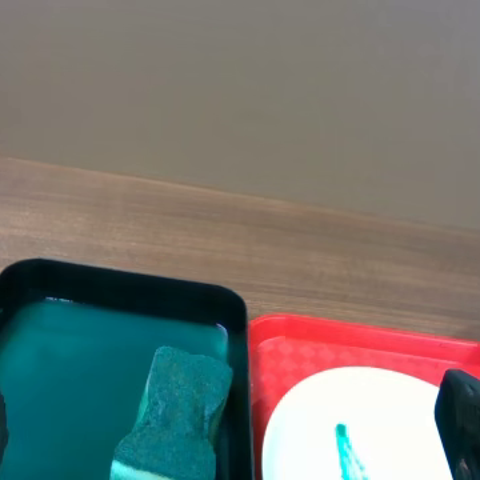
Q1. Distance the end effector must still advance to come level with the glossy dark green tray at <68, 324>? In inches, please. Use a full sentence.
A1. The axial distance from the jaws to the glossy dark green tray at <68, 324> is 8.0 in.

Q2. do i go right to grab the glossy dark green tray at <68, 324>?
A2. no

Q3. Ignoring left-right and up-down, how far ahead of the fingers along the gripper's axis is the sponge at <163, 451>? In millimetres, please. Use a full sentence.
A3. Along where the gripper points, the separation between its tips and the sponge at <163, 451> is 87 mm.

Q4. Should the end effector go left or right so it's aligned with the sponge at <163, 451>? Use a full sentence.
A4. Relative to the end effector, the sponge at <163, 451> falls on the left.

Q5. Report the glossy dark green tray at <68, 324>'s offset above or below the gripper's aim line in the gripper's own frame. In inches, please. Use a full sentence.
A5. The gripper's vertical error to the glossy dark green tray at <68, 324>, expressed in its own frame, is 5.3 in down.

